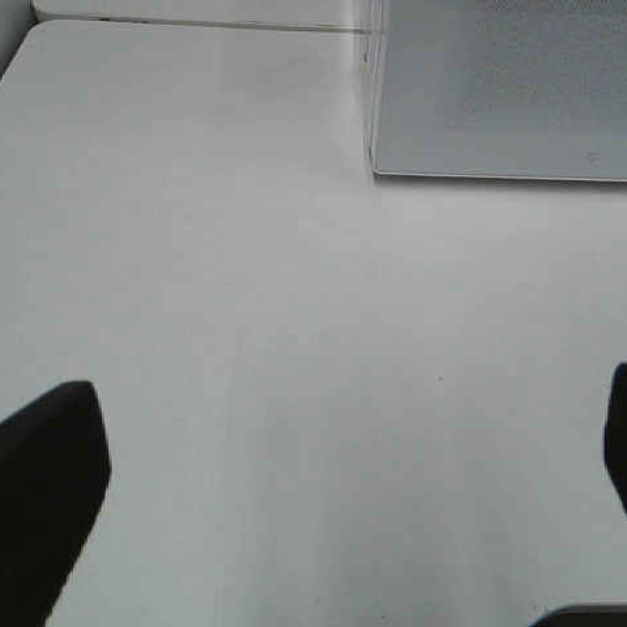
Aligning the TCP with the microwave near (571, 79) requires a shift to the right.
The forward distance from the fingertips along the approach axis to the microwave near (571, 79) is 0.387 m.
